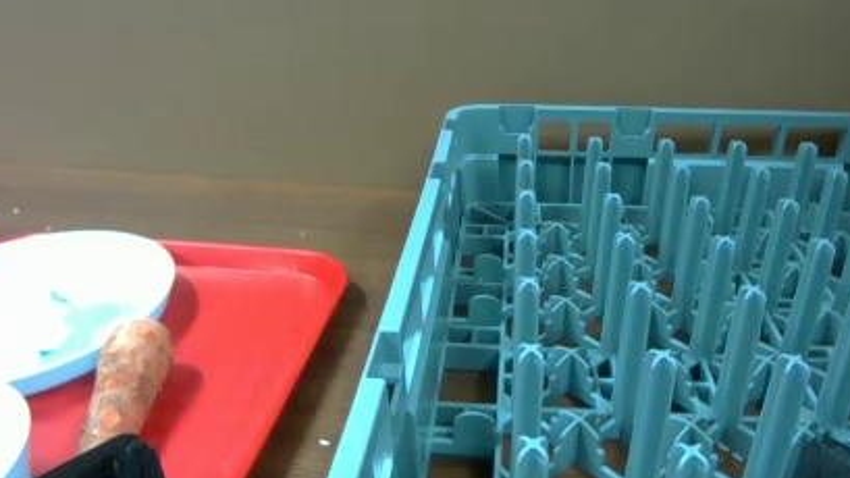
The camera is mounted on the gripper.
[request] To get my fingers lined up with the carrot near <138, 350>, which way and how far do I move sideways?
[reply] Something like 183 millimetres left.
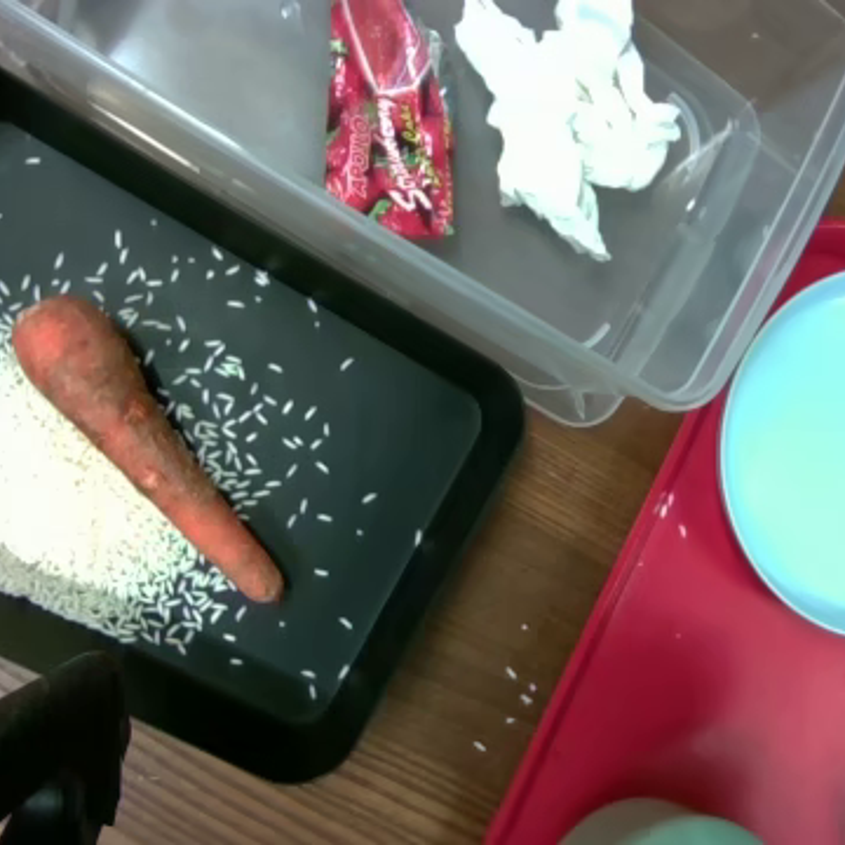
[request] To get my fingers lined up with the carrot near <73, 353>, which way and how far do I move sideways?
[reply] Something like 158 millimetres left.
